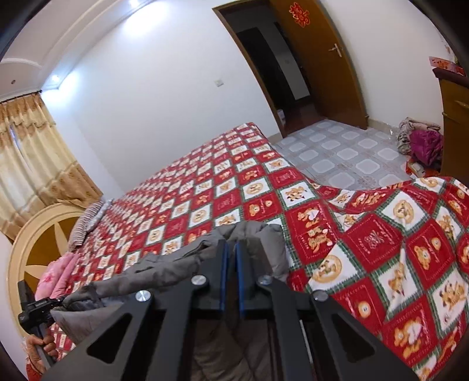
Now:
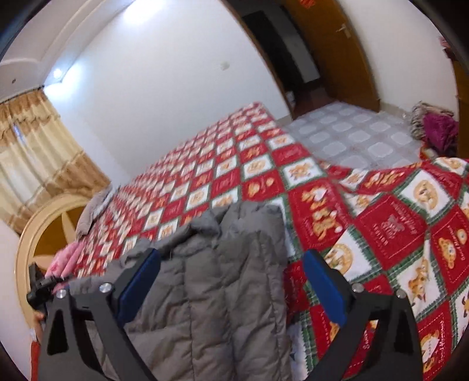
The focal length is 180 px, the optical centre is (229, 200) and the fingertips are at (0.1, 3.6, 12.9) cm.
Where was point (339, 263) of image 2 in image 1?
[331, 270]
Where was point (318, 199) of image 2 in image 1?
[311, 218]
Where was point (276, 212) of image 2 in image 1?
[278, 231]
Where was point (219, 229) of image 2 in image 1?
[227, 245]
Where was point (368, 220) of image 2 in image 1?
[354, 235]
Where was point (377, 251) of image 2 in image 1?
[361, 259]
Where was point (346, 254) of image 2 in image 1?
[336, 262]
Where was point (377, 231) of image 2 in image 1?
[362, 244]
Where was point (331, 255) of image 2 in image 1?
[324, 264]
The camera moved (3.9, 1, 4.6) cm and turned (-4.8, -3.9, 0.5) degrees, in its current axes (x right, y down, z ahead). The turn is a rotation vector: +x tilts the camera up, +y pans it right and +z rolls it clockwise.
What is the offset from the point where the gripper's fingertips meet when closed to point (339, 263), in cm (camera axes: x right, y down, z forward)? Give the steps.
Same point in image 1: (331, 270)
Lens distortion: too large to triangulate
Depth by eye ≈ 17.5 cm
Right of the camera ≈ 13.1 cm
Down from the camera ≈ 7.5 cm
Offset = (right, down, depth) − fingertips = (13.1, 7.5, 17.5) − (0.1, 3.6, 12.9) = (13.0, 3.9, 4.6) cm
Would the fingertips close on that exact spot? no
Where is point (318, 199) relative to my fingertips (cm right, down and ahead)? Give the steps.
Same point in image 1: (311, 218)
Lens distortion: small
Without the rotation = (311, 218) rotated by (4.8, 3.9, -0.5) degrees = (326, 202)
Parallax in x = 326 − 318 = 8 px, too small to triangulate
Depth by eye ≈ 28.5 cm
Right of the camera ≈ 15.4 cm
Down from the camera ≈ -0.1 cm
Offset = (right, down, depth) − fingertips = (15.4, -0.1, 28.5) − (0.1, 3.6, 12.9) = (15.3, -3.7, 15.6) cm
Would the fingertips close on that exact spot? no
